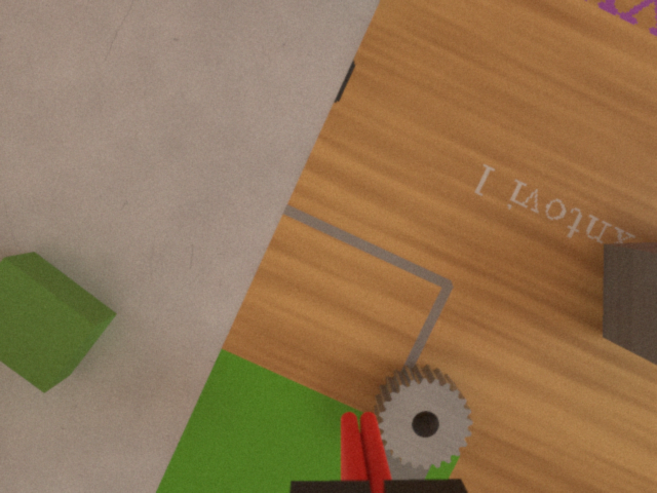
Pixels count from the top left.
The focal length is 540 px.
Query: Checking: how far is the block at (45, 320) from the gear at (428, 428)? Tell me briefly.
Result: It comes to 12.2 cm.
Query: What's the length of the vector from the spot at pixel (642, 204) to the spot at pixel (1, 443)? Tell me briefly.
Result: Roughly 22.7 cm.
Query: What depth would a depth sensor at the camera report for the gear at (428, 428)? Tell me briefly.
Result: About 17.1 cm.
